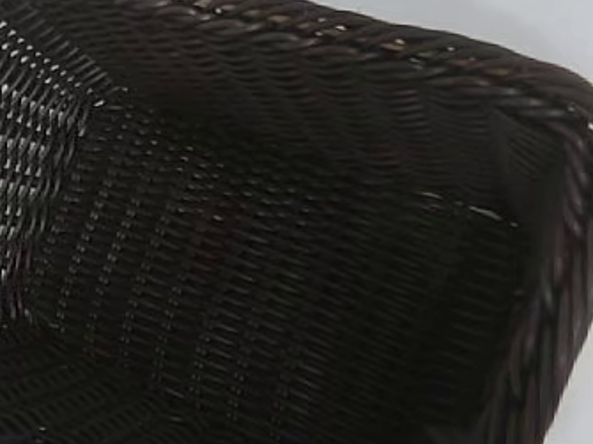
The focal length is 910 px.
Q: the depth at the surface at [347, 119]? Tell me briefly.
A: The estimated depth of the surface at [347, 119] from the camera is 32.5 centimeters.
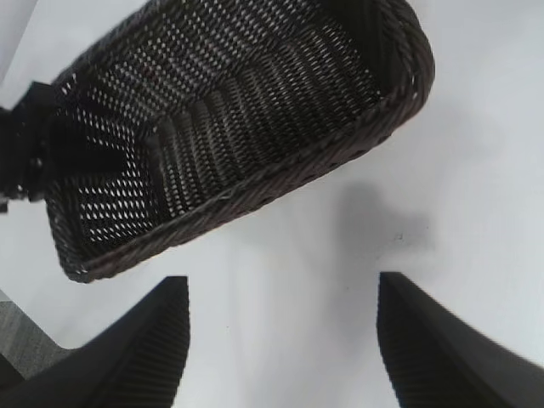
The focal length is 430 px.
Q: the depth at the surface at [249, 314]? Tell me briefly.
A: The estimated depth of the surface at [249, 314] from the camera is 37.9 centimeters.
